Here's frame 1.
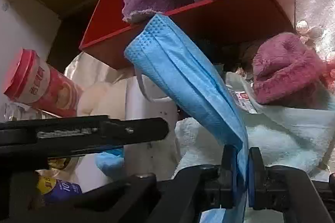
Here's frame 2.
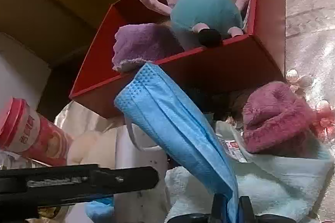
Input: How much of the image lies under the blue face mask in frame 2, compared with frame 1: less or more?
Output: Less.
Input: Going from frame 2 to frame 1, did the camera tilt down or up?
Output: Down.
